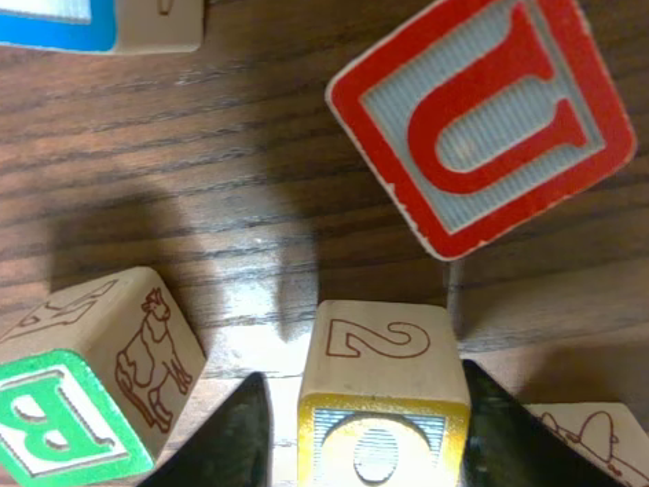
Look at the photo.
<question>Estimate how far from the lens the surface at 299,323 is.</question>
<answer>About 10.6 cm from the camera.</answer>
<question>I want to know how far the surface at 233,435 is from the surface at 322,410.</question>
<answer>Roughly 1.5 cm in a straight line.</answer>
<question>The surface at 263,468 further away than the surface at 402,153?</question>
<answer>yes</answer>
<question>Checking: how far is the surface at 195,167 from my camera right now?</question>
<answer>About 9.3 cm.</answer>
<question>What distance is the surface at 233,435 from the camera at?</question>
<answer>I'd say 7.1 cm.</answer>
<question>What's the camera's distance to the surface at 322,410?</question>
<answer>7.7 cm or so.</answer>
